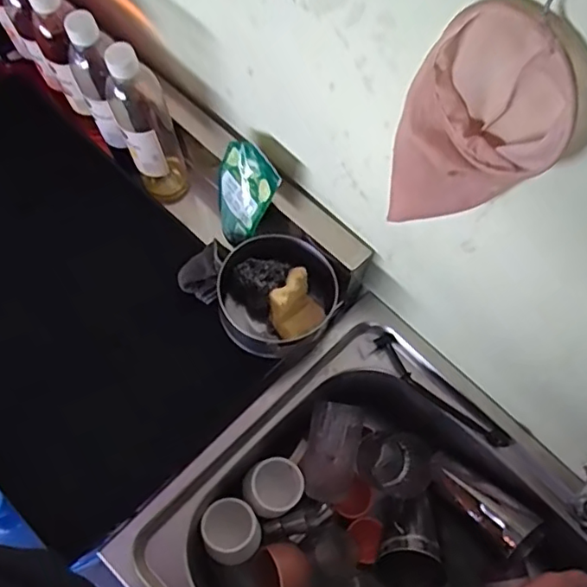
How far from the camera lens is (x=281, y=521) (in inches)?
29.82

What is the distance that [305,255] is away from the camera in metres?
0.723

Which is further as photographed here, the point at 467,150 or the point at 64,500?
the point at 64,500

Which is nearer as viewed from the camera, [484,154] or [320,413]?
[484,154]

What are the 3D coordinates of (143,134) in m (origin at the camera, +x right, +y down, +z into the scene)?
(-0.174, -0.179, 0.686)

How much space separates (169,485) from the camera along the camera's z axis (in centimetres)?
67.7

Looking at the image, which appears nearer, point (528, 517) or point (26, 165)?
point (528, 517)

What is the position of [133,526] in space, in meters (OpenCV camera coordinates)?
(-0.193, 0.280, 0.659)

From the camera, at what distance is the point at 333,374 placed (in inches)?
29.99

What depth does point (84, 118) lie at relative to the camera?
30.96 inches

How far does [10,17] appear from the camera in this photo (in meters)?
0.733

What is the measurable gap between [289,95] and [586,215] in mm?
312

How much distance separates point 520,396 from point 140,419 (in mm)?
471

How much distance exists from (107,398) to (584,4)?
0.609 m

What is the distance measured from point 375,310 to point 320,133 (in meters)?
0.261

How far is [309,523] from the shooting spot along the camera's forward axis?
755 millimetres

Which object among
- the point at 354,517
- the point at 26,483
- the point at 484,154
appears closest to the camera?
the point at 484,154

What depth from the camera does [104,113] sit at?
72.0 centimetres

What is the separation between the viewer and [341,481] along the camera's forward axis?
0.753 meters

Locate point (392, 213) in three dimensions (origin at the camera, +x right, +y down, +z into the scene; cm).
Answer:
(8.9, -7.0, 54.5)

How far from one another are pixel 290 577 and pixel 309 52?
62.2cm

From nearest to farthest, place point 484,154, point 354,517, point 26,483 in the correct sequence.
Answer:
point 484,154, point 26,483, point 354,517

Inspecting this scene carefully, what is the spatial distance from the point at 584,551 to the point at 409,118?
0.592 meters
